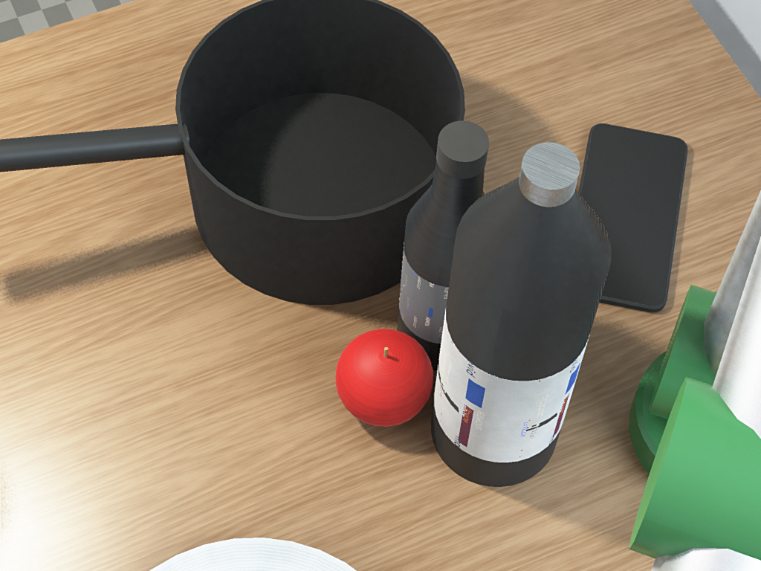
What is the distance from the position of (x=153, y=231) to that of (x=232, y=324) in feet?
0.33

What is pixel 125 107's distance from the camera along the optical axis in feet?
3.88

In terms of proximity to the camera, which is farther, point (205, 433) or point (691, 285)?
point (205, 433)

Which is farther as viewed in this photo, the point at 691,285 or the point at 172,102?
the point at 172,102

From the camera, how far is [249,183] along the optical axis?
1.14m

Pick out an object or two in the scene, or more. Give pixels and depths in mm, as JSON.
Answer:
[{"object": "pot", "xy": [296, 143], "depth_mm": 1164}]

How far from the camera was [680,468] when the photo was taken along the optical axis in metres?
0.69

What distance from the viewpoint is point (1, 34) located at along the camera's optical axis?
7.413ft

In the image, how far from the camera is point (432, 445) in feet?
3.41

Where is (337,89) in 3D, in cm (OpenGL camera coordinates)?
(-3.3, 15.3, -118.6)

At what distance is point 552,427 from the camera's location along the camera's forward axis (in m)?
0.97

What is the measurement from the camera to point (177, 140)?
102.8 cm

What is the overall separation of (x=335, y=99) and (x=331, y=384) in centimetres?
24.9

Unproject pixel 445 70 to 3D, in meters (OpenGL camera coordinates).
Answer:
(0.046, 0.153, -1.081)

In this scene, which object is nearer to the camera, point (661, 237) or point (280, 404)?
point (280, 404)

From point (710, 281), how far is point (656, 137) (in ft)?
0.42

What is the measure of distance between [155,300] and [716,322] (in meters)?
0.41

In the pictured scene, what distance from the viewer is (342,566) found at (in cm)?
97.3
